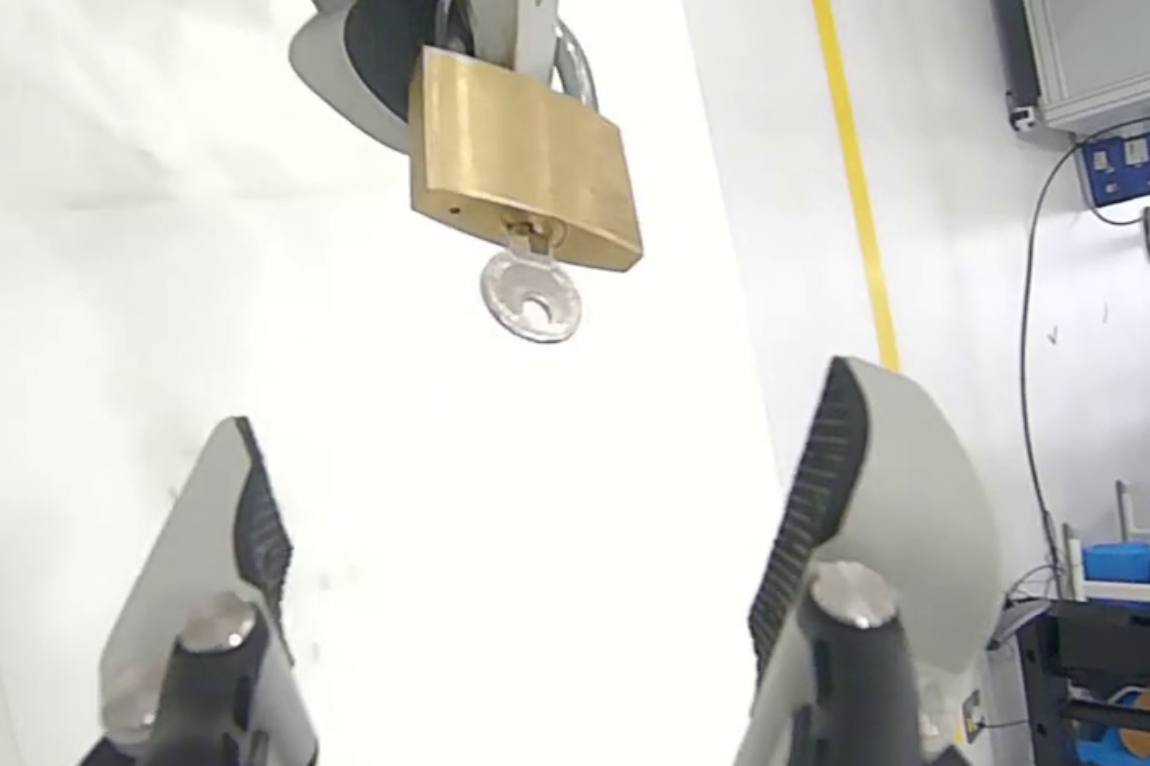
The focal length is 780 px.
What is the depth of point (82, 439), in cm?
27.0
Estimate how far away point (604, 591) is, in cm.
41.1
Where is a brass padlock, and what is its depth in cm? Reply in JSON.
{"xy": [508, 161], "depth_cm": 13.5}
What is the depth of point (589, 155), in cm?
14.8
